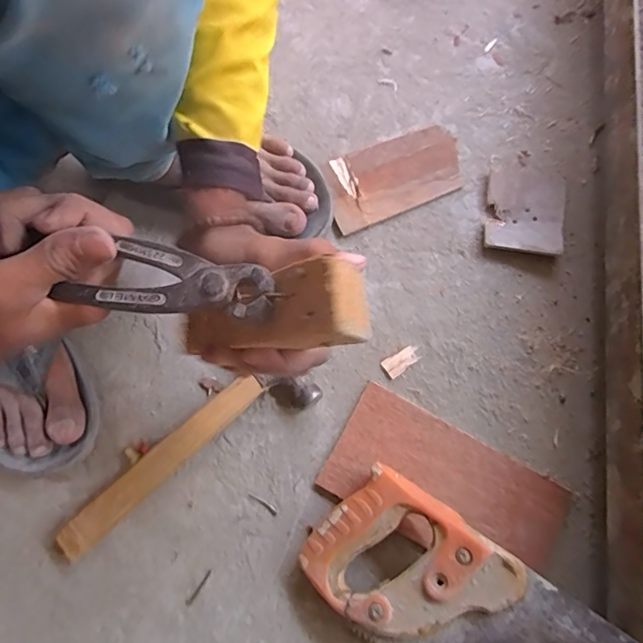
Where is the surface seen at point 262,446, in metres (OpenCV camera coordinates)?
(-0.053, 0.113, 0.435)

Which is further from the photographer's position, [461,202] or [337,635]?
[461,202]

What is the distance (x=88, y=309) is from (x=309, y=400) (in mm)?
215

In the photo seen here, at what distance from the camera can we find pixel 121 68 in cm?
20.9

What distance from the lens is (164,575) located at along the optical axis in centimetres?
40.6

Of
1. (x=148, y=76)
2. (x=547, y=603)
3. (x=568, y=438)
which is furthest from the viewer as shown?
(x=568, y=438)

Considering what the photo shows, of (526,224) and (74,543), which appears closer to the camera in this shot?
(74,543)

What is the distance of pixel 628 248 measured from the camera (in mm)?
402

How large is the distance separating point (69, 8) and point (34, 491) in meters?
0.41

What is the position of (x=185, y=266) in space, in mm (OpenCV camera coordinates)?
(-69, -28, 241)

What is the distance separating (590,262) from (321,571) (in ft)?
1.25

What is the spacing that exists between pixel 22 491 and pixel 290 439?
24.5cm

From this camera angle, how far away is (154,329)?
0.47 meters

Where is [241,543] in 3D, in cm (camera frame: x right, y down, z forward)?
(-6.9, 19.2, 41.3)

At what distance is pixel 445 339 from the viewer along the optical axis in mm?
456

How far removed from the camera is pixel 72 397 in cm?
42.9

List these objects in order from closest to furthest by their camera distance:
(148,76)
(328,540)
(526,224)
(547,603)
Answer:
1. (148,76)
2. (547,603)
3. (328,540)
4. (526,224)

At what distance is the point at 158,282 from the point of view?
48.0 centimetres

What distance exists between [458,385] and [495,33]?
41.8 centimetres

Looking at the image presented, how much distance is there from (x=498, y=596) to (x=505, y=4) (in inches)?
24.41

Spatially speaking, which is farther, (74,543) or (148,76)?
(74,543)

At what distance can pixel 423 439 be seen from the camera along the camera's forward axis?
0.43m

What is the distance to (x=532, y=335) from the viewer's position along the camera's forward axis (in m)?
0.45
